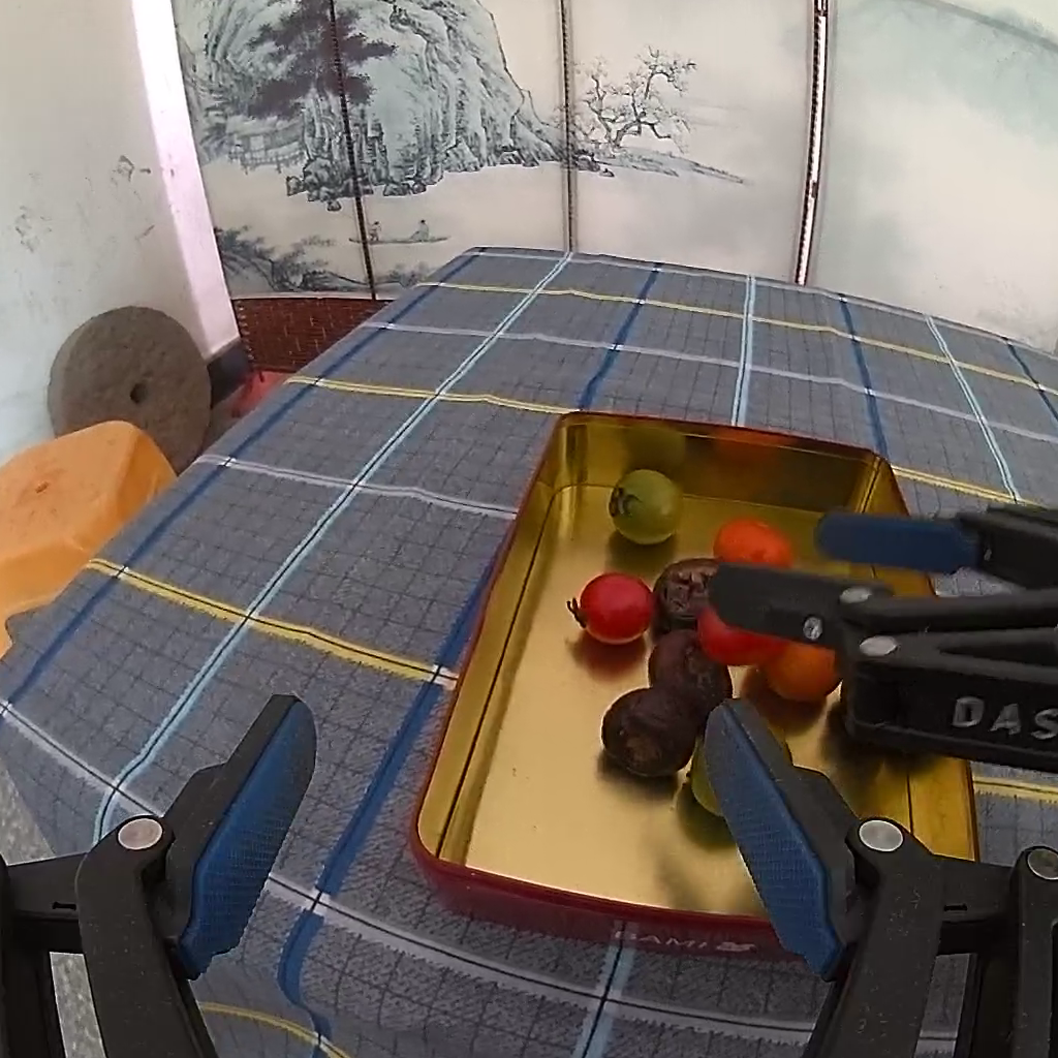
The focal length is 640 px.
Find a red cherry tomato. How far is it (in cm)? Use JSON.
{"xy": [616, 607], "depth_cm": 25.3}
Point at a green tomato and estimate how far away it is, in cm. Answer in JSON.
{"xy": [645, 503], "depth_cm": 29.4}
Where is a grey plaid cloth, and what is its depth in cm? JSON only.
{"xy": [398, 1035], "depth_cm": 15.6}
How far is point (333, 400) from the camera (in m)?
0.447
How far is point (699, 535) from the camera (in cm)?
31.6
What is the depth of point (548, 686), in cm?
25.6
